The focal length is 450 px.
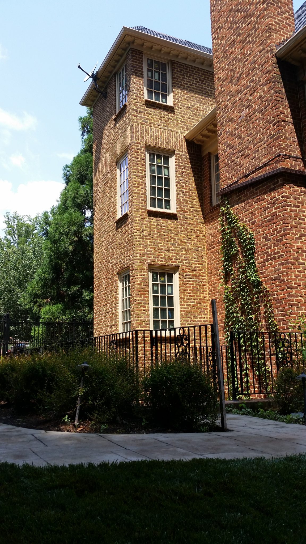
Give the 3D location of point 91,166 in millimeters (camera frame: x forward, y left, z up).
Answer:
(24125, 3260, 5622)

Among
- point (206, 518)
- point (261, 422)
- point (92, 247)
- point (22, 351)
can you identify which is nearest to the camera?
point (206, 518)

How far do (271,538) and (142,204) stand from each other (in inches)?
422

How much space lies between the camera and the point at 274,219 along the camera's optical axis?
32.2 feet

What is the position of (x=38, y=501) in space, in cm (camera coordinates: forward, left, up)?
(313, 79, -159)

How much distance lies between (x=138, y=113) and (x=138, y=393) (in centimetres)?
919

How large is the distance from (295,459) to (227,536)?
6.10ft

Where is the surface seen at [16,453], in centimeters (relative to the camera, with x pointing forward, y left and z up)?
(462, 139, -185)

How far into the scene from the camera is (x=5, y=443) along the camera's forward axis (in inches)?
206

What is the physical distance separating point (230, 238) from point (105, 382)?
590cm

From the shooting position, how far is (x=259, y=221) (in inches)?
405

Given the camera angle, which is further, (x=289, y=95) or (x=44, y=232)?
(x=44, y=232)

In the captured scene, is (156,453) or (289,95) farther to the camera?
(289,95)

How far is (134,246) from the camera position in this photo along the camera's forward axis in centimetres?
1241

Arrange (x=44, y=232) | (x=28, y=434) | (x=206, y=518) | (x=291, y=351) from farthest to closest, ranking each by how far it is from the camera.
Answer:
(x=44, y=232)
(x=291, y=351)
(x=28, y=434)
(x=206, y=518)

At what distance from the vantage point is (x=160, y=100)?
1386 cm

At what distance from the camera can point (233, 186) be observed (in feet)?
36.6

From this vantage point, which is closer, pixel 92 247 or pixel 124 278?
pixel 124 278

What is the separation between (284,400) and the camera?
307 inches

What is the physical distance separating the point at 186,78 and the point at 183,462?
13.1 metres

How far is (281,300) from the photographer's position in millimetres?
9430

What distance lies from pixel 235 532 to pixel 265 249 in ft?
25.7

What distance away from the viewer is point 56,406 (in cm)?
662
